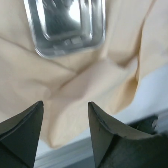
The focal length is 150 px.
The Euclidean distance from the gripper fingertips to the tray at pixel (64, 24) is 22.6cm.
